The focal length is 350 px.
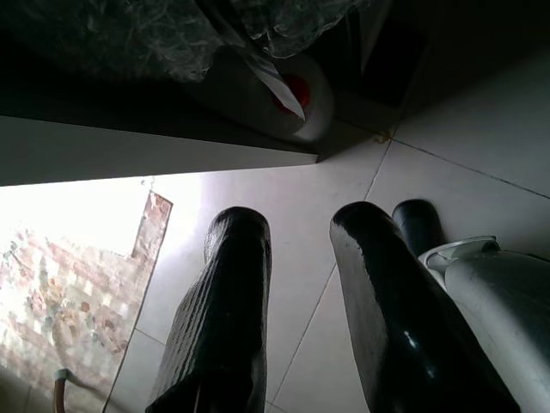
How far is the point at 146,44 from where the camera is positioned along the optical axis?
9.1 cm

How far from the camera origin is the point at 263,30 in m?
0.08

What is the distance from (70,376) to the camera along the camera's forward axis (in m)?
0.86

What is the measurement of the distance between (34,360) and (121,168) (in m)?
1.03

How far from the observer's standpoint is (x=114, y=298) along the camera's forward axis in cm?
79.4

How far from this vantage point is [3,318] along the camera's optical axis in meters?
0.90

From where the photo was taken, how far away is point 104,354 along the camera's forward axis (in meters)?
0.82

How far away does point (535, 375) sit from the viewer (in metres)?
0.14

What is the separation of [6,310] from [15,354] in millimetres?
119

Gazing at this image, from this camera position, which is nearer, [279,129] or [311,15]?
[311,15]

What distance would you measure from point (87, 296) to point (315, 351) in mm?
542

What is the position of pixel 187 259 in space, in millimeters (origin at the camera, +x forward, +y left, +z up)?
(730, 190, -115)

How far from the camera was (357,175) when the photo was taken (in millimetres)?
620

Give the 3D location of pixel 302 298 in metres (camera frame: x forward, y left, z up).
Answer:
(0.678, -0.045, -0.181)

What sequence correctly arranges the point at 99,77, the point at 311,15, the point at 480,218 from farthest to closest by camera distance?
1. the point at 480,218
2. the point at 99,77
3. the point at 311,15

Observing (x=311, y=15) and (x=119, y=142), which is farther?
(x=119, y=142)

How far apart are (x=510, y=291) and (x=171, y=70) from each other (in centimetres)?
19.2

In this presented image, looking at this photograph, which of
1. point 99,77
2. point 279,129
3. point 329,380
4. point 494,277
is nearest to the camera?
point 99,77

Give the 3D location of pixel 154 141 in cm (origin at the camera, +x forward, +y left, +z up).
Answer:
(14.0, 5.0, 2.5)

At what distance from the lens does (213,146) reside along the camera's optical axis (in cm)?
19.4

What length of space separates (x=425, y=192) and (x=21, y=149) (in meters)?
0.60

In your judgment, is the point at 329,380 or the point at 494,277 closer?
the point at 494,277

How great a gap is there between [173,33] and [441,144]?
1.887ft
